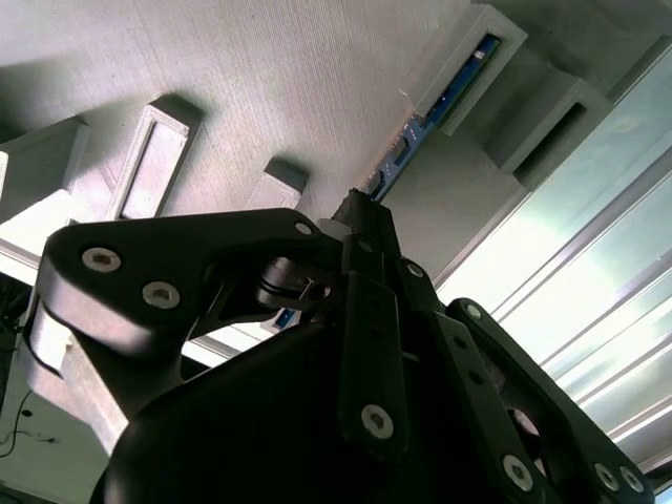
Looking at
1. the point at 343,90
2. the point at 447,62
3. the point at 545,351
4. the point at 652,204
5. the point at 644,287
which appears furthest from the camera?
the point at 545,351

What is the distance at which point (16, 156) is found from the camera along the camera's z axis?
13.5cm

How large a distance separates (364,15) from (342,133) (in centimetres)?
4.1

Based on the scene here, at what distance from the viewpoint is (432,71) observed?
132 millimetres

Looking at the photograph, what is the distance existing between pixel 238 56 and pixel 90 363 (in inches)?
4.62

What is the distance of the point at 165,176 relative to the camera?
16.3cm

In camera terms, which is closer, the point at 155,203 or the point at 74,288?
the point at 74,288

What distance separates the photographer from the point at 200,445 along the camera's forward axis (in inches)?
2.28

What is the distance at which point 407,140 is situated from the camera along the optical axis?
0.143 metres

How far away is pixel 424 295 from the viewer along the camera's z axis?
117mm

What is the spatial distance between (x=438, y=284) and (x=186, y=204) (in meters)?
0.121

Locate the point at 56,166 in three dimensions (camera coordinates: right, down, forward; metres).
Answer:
(-0.110, -0.032, 0.162)

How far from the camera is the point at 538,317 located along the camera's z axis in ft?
0.677

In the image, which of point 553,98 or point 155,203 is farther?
point 155,203

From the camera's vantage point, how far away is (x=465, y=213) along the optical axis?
0.174 metres

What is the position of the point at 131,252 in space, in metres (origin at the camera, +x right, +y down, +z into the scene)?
(-0.040, 0.001, 0.081)

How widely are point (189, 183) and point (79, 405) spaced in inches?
4.49

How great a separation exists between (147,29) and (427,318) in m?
0.135

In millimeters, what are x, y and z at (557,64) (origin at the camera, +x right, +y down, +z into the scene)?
(78, -64, 144)

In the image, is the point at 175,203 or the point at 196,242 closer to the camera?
the point at 196,242

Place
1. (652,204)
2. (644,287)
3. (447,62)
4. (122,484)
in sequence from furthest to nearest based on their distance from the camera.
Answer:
(644,287) > (652,204) > (447,62) > (122,484)

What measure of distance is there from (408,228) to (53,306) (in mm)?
135

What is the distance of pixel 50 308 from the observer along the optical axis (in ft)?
0.238
